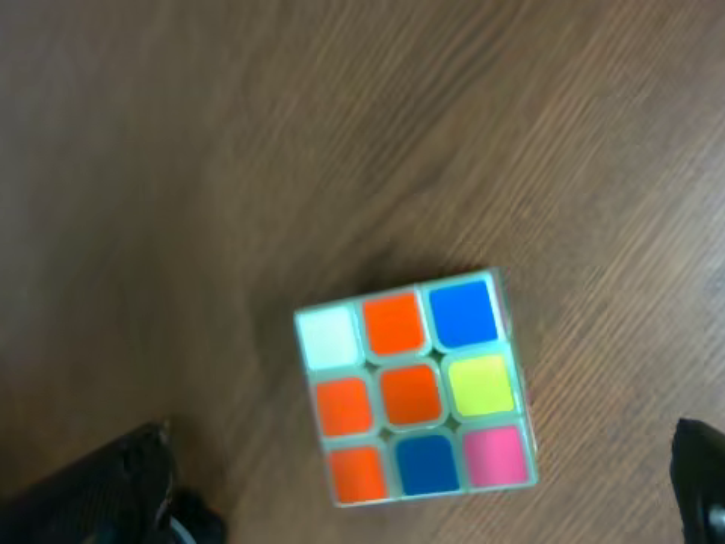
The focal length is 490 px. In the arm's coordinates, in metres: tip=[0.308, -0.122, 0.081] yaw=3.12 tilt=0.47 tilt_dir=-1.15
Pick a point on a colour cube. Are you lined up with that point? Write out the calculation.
Colour cube: at (416, 383)
Where the gripper would land: (436, 404)
Gap right in the image ≈ -0.005 m
Gap up in the image ≈ 0.006 m
Image right, in the arm's axes = (cos(yaw), sin(yaw)) = (cos(3.12), sin(3.12)) = (-1.000, 0.022)
Image up, in the arm's axes = (-sin(yaw), cos(yaw)) = (-0.022, -1.000)
Move = gap right × image right + gap up × image up = -0.005 × (-1.000, 0.022) + 0.006 × (-0.022, -1.000) = (0.005, -0.006) m
Goal = tip + move = (0.308, -0.122) + (0.005, -0.006) = (0.313, -0.128) m
Length of the move = √(0.005² + (-0.006)²) = 0.008 m
Lined up (within 0.02 m)? 0.008 < 0.02, so yes
